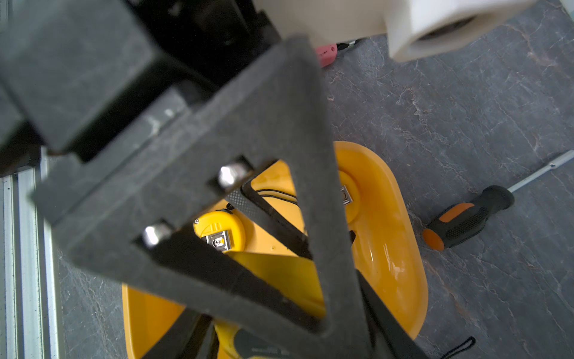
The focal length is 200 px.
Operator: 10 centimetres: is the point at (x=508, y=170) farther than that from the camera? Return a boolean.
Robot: True
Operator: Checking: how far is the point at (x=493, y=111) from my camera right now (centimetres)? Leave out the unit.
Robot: 24.8
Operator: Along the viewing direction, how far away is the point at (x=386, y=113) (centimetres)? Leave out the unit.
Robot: 25.3
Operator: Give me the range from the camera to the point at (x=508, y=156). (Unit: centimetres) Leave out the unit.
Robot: 23.8
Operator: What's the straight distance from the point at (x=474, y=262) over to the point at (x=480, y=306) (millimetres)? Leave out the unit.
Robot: 42
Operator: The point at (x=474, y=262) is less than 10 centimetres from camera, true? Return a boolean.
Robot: False
